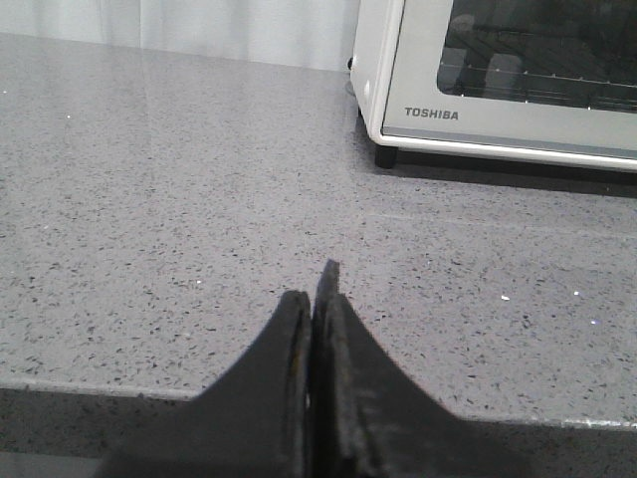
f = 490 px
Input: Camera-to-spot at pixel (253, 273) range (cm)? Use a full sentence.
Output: The scene depth at the spot at pixel (253, 273) is 25.3cm.
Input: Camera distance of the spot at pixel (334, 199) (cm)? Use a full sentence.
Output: The distance from the camera to the spot at pixel (334, 199) is 34.2cm.
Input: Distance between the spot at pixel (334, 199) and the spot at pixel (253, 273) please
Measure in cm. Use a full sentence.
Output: The actual distance between the spot at pixel (334, 199) and the spot at pixel (253, 273) is close to 10.8cm.
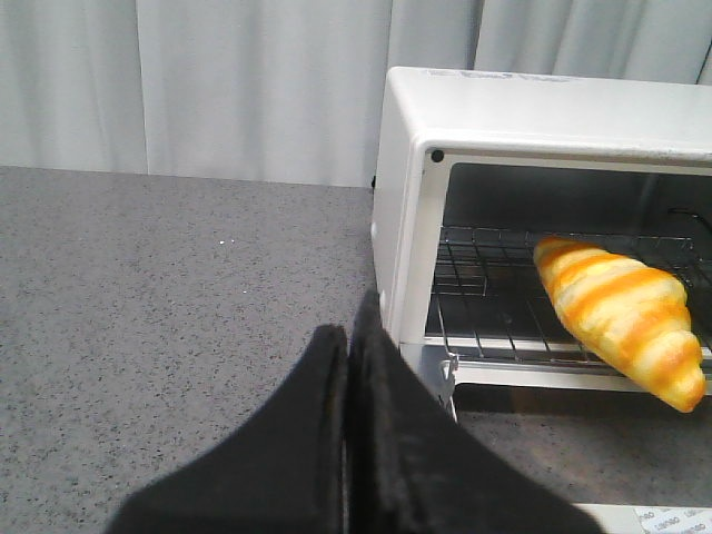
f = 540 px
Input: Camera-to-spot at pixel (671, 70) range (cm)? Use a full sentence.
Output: The scene depth at the spot at pixel (671, 70) is 70.0cm.
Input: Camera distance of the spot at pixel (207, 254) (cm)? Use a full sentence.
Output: The distance from the camera to the spot at pixel (207, 254) is 58.3cm.
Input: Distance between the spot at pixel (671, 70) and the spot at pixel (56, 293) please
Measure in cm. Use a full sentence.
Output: The actual distance between the spot at pixel (671, 70) and the spot at pixel (56, 293) is close to 75.2cm.
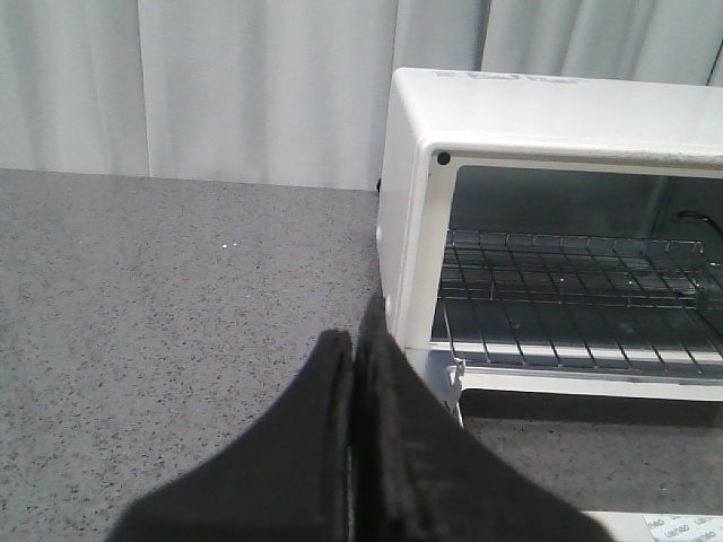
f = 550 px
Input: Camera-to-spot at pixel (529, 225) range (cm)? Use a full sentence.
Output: The scene depth at the spot at pixel (529, 225) is 55.7cm.
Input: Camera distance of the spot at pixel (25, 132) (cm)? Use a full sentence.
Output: The distance from the camera to the spot at pixel (25, 132) is 73.0cm.
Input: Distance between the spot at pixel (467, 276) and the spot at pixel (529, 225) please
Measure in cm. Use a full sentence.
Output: The actual distance between the spot at pixel (467, 276) and the spot at pixel (529, 225) is close to 9.1cm.
